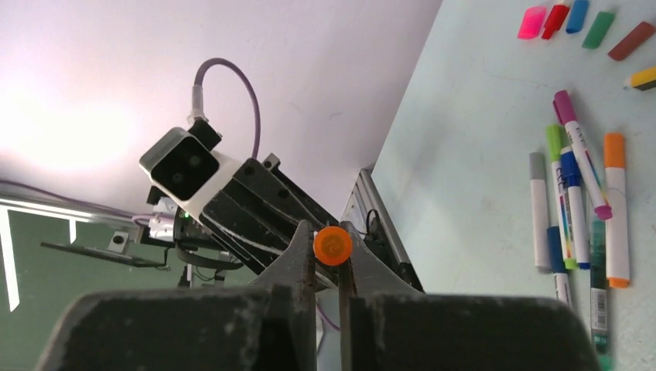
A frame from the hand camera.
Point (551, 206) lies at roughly 0.316 metres from the camera.
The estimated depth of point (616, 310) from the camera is 0.245 metres.
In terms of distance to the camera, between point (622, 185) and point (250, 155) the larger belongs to point (250, 155).
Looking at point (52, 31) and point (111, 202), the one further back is point (111, 202).
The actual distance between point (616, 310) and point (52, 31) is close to 0.974 metres.
